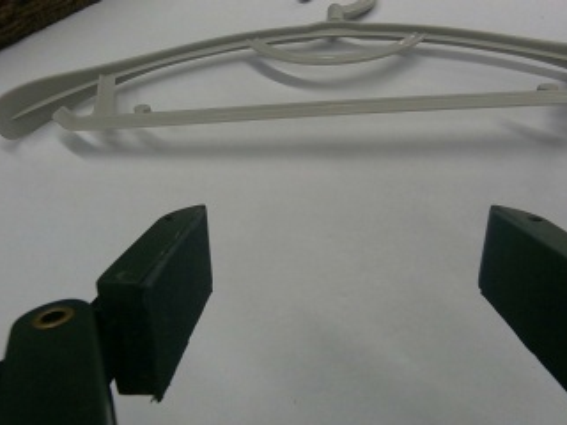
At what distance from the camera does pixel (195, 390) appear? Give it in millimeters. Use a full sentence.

Pixel (195, 390) lies at roughly 166 millimeters from the camera.

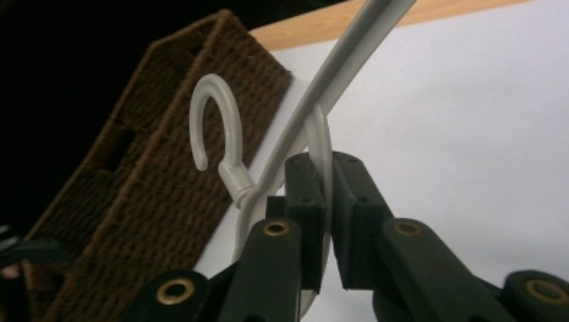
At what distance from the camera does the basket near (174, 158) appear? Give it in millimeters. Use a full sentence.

The basket near (174, 158) lies at roughly 338 millimeters from the camera.

